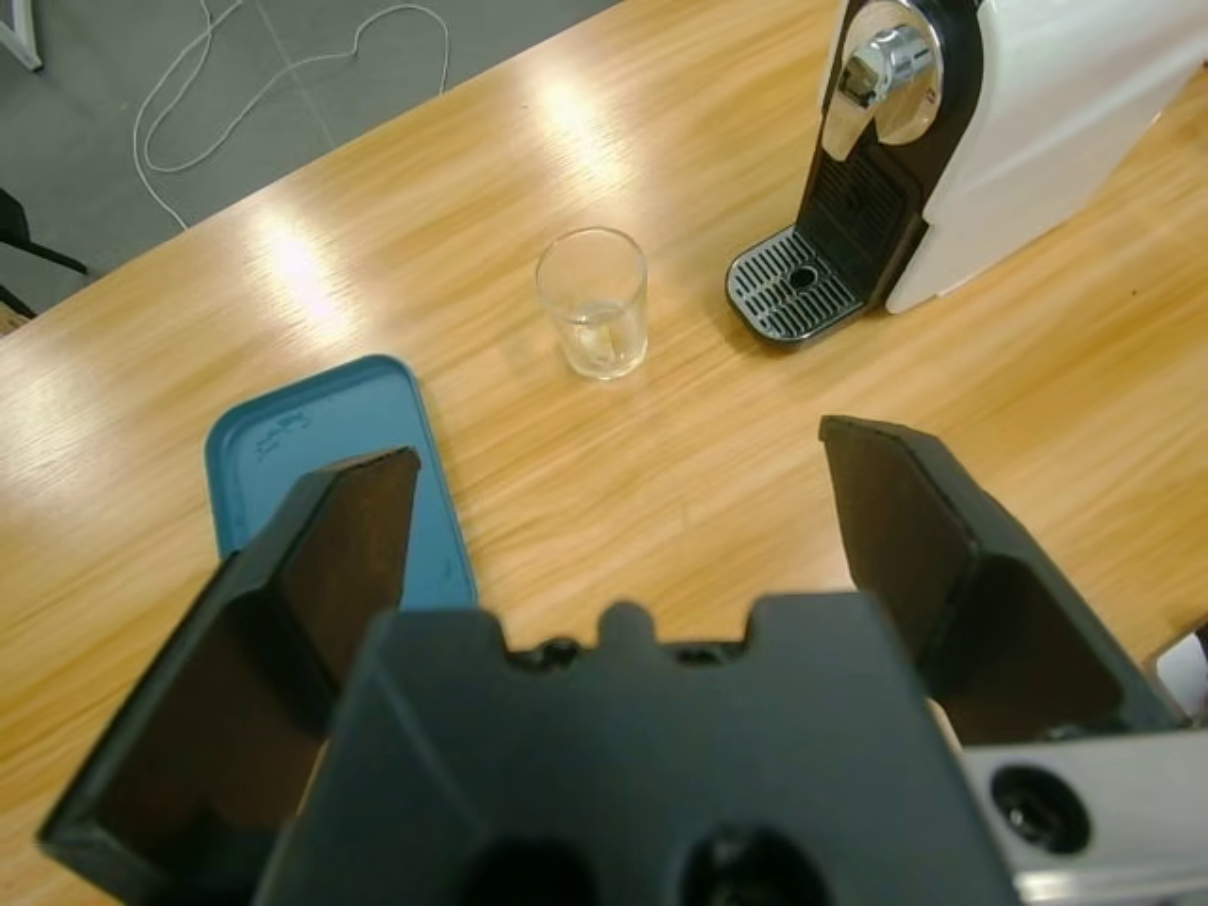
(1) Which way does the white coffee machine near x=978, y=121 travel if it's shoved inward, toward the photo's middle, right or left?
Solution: left
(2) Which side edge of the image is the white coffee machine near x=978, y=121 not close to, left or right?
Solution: left
